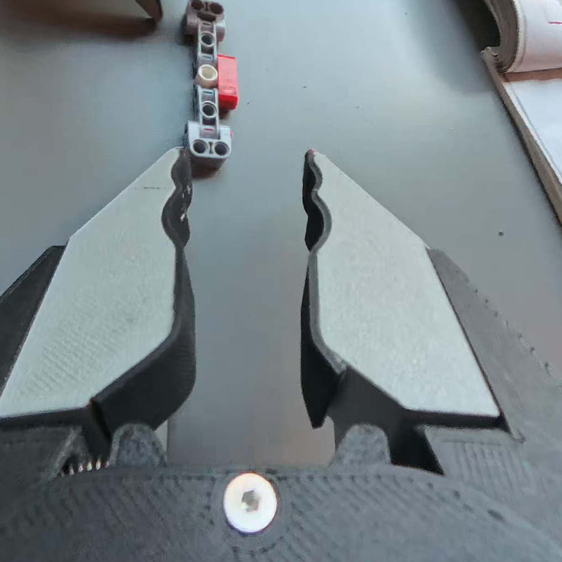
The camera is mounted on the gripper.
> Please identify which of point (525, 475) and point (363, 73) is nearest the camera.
Point (525, 475)
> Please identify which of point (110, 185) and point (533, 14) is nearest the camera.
Point (110, 185)
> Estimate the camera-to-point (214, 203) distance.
6.3 inches
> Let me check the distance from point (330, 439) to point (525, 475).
4.2 inches
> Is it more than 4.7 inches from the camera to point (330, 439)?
Yes
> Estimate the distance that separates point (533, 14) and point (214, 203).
7.9 inches
